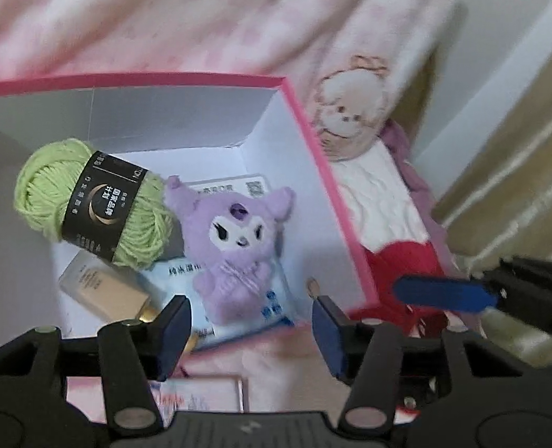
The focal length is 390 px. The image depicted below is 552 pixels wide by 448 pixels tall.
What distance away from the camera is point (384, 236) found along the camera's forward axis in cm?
43.3

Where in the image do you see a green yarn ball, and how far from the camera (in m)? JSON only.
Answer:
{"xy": [91, 209], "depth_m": 0.242}

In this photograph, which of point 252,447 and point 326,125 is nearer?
point 252,447

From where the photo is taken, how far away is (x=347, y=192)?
441mm

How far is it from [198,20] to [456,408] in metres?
0.31

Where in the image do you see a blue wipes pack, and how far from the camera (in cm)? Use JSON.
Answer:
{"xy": [270, 309], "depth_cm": 31.7}

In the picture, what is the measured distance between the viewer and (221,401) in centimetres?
27.0

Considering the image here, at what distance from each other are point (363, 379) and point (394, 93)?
0.39m

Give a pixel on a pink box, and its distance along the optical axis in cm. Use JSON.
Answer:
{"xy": [327, 182], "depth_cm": 29.8}

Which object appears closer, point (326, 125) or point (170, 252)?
point (170, 252)

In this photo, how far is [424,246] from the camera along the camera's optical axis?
0.45 metres

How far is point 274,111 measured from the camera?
0.34m

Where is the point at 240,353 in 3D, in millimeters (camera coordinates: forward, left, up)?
(315, 28, -107)

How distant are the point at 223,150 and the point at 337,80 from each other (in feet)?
0.44

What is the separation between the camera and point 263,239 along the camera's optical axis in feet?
0.98

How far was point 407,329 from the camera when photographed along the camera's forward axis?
0.39m

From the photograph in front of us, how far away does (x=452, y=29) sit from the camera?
62.1 cm

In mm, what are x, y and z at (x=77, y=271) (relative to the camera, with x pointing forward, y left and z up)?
(254, 140, -34)

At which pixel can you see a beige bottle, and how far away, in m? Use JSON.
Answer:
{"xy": [101, 293], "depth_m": 0.255}

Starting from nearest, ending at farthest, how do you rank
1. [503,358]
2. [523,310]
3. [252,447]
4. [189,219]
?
[252,447] < [503,358] < [523,310] < [189,219]

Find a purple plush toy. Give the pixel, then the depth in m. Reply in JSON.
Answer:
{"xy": [236, 240], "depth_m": 0.284}

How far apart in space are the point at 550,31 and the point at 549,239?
0.45m
